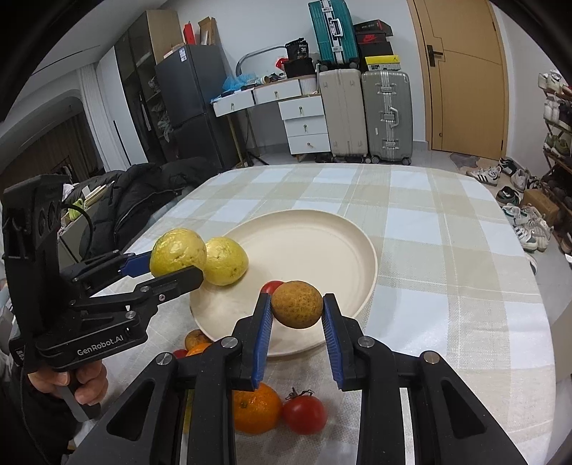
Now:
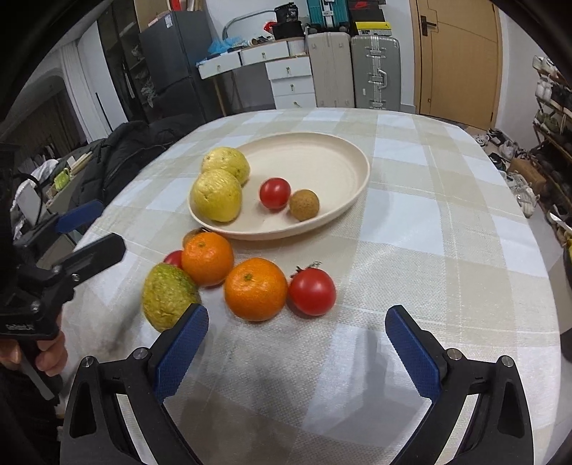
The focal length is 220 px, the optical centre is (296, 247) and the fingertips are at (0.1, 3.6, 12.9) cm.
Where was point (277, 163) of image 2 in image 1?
[279, 250]
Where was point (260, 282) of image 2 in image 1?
[254, 409]
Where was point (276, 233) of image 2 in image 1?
[273, 354]
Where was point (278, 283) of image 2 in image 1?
[271, 408]
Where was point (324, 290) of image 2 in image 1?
[315, 416]
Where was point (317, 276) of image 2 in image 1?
[309, 405]
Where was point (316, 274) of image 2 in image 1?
[309, 403]
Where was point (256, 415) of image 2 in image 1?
out of view
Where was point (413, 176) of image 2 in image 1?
[425, 263]
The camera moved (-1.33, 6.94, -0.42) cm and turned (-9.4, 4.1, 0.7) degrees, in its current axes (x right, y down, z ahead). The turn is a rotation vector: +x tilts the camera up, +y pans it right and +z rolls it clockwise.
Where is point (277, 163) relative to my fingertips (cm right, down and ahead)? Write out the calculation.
In image 1: (279, 250)
Lens distortion: too large to triangulate
Estimated depth ≈ 28.4 cm
Right of the camera ≈ -2.5 cm
Down from the camera ≈ -11.5 cm
From the fingertips = (right, down, depth) - fingertips = (-2.5, -11.5, 28.4) - (0.1, 3.6, 12.9) = (-2.6, -15.1, 15.5) cm
Between the fingers? no
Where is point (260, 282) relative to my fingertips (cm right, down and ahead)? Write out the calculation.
In image 1: (254, 409)
Lens distortion: too large to triangulate
Estimated depth ≈ 13.7 cm
Right of the camera = (x - centre x) · depth / focal length = (260 - 296) · 13.7 / 220 = -2.2 cm
Down from the camera = (y - centre y) · depth / focal length = (282 - 247) · 13.7 / 220 = 2.2 cm
From the fingertips = (right, down, depth) - fingertips = (-2.2, 2.2, 13.7) - (0.1, 3.6, 12.9) = (-2.3, -1.4, 0.8) cm
Between the fingers? maybe
